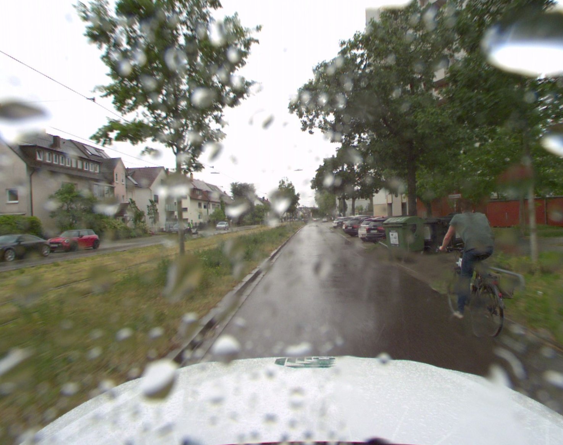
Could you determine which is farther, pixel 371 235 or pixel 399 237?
pixel 371 235

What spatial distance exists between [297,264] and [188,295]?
5.67 meters

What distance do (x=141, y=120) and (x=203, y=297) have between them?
3205 mm

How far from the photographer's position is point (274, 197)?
138 feet

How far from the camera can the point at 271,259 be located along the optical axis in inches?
550

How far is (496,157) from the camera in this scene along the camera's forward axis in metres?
16.9

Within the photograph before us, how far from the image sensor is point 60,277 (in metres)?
12.1

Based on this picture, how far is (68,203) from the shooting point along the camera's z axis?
113 ft

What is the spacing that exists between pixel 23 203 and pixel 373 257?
106 ft

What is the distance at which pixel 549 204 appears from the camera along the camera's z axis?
26.6 metres

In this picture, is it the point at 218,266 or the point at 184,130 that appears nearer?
the point at 184,130

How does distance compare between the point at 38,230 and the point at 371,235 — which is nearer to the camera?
the point at 371,235

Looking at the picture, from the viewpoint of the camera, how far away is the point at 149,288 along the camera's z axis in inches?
331

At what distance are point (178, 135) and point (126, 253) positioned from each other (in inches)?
608

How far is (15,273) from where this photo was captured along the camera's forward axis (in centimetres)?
1345

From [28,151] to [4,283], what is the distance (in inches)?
1146

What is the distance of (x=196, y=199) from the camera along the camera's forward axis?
263ft

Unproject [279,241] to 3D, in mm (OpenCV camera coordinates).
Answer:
(-105, 1123, 22142)

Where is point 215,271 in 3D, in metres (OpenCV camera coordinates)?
(-1.71, 1.26, 9.74)

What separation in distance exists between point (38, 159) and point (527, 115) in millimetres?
39651

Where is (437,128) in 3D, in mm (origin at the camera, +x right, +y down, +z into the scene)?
(4873, -2899, 11258)

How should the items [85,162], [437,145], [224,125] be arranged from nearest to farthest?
[224,125] < [437,145] < [85,162]

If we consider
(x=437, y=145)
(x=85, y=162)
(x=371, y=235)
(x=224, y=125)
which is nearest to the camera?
(x=224, y=125)
